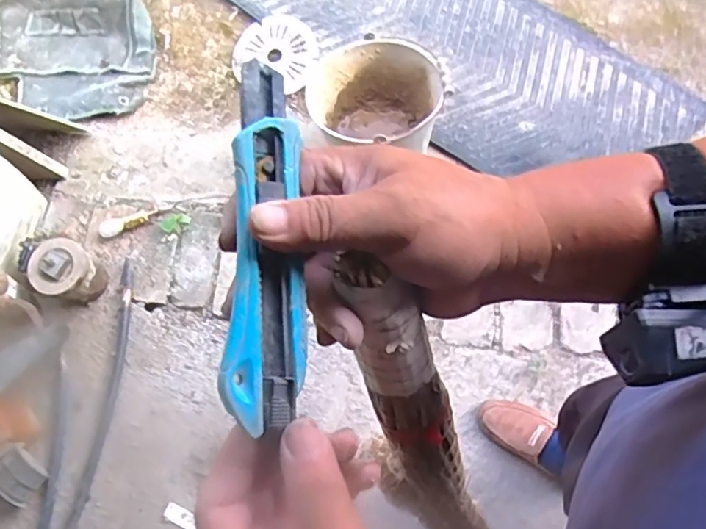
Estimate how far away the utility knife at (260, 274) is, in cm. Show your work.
Edge pixels: (280, 76), (257, 438)
Real span across the view ≈ 16.0 cm
Apparent span = √((280 - 257)² + (438 - 76)²) = 363 px
Focal length ≈ 590 px
Distance = focal length × real span / apparent span = 590 × 16.0 / 363 = 26.0 cm
